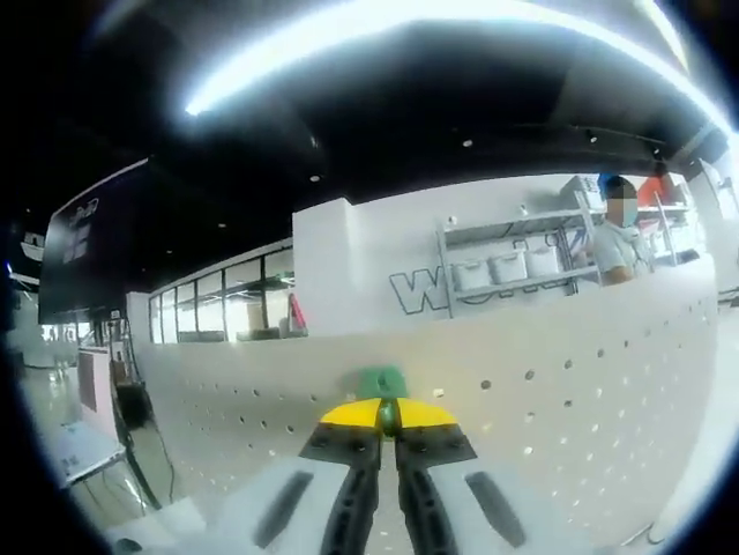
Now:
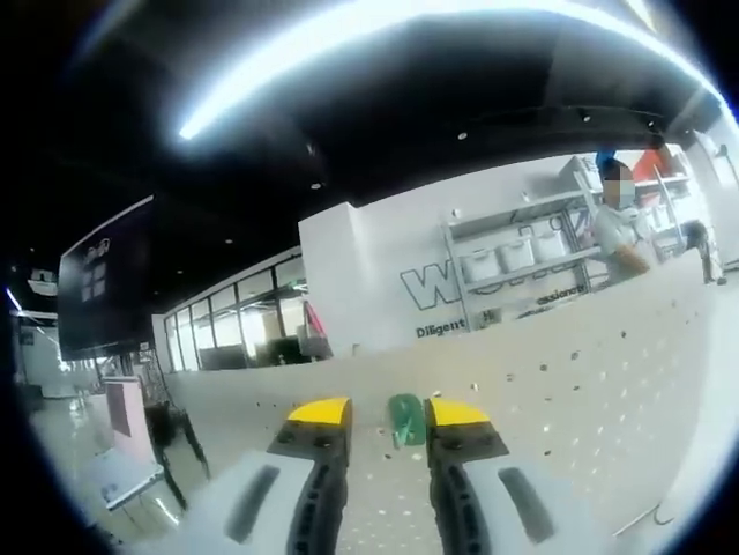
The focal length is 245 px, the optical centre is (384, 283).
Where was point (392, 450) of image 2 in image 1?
hidden
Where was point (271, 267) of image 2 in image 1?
[261, 257]
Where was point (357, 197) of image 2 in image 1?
[354, 194]
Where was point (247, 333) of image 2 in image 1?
[230, 321]
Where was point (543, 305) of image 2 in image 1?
hidden
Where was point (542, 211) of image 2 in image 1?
[538, 226]
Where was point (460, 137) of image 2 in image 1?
[465, 143]
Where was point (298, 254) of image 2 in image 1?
[289, 246]
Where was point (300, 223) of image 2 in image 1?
[295, 215]
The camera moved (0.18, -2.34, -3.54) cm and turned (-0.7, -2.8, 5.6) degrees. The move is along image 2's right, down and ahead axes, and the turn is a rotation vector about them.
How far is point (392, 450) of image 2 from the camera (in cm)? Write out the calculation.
In image 1: hidden, so can't triangulate
Depth ≈ 16.2 cm
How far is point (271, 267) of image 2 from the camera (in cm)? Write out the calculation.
In image 1: (261, 257)
Lens distortion: too large to triangulate
Depth ≈ 388.3 cm
